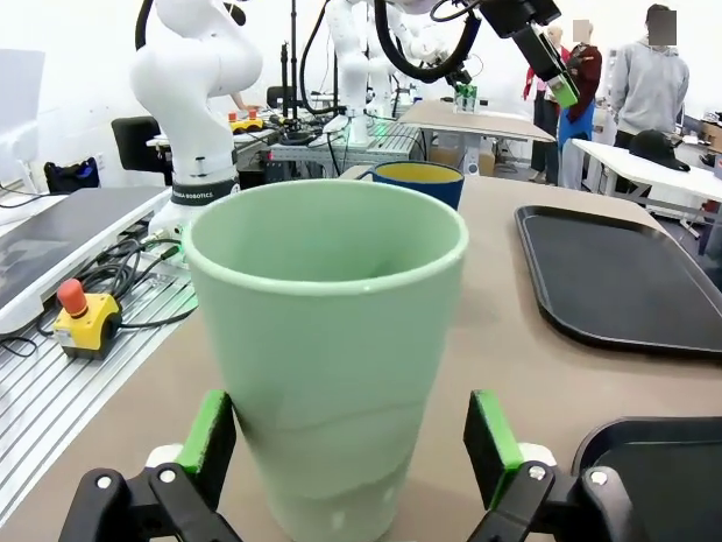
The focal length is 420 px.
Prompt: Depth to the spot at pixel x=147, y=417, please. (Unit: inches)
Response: 10.0 in

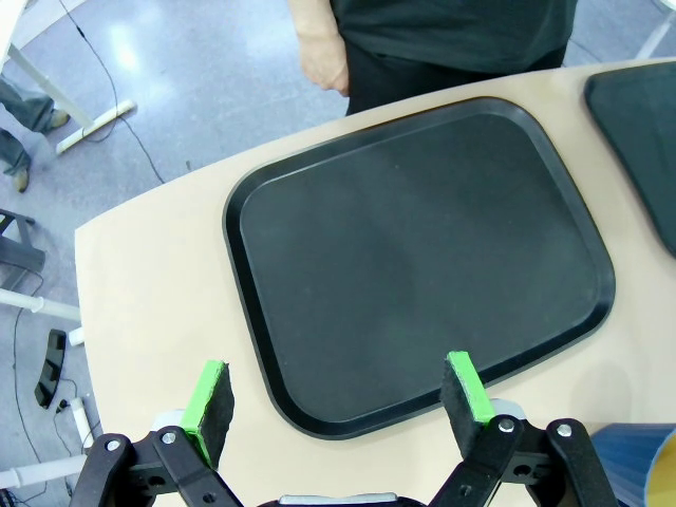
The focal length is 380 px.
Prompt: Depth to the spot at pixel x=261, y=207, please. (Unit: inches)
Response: 14.3 in

